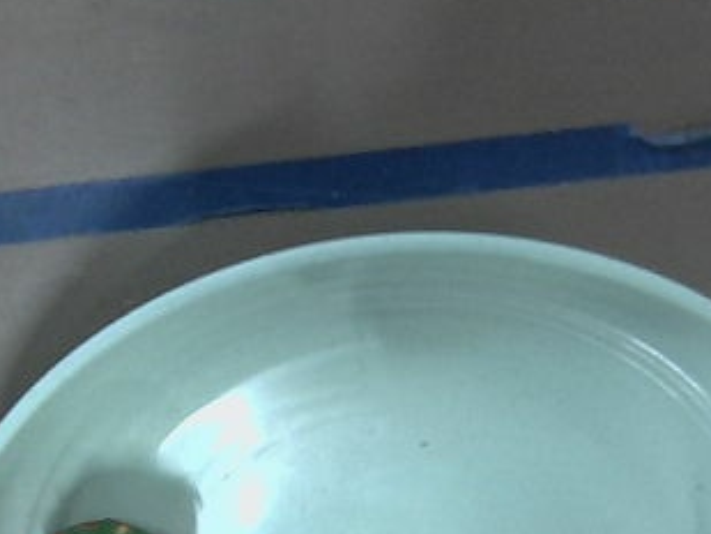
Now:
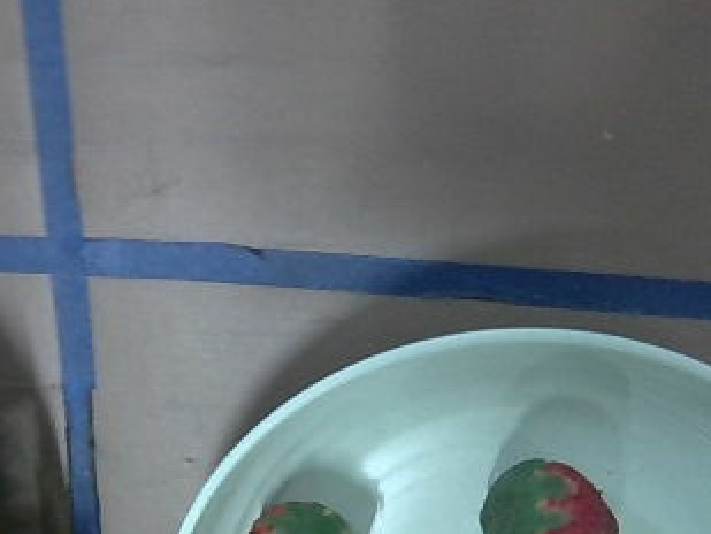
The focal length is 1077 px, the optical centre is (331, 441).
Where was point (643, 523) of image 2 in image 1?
[537, 460]
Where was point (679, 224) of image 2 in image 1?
[505, 56]
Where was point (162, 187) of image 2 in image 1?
out of view
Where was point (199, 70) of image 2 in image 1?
out of view
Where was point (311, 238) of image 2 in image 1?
[10, 171]
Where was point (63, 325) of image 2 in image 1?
out of view
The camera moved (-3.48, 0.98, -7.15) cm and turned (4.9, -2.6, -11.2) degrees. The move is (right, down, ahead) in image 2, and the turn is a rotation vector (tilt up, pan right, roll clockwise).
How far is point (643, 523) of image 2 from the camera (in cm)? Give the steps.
In image 1: (537, 460)
Lens distortion: small
Without the rotation = (537, 460) rotated by (-4.9, 2.6, 11.2) degrees = (573, 598)
Disparity in y = 598 - 523 = 75 px
Pixels from centre = 598 - 441 = 157 px
Depth = (focal length × move down - pixels from centre × move ahead) / disparity = (1077 × 0.98 - 157 × (-7.15)) / 75 = (1055.46 - (-1122.55)) / 75 = 2178.01 / 75 = 29.0 cm
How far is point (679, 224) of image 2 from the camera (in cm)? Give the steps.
In image 1: (505, 56)
Lens distortion: small
Without the rotation = (505, 56) rotated by (-4.9, 2.6, 11.2) degrees = (612, 198)
Disparity in x = 612 - 679 = -67 px
Pixels from centre = 612 - 331 = 281 px
Depth = (focal length × move right - pixels from centre × move ahead) / disparity = (1077 × (-3.48) - 281 × (-7.15)) / (-67) = (-3747.96 - (-2009.15)) / (-67) = -1738.81 / (-67) = 26.0 cm
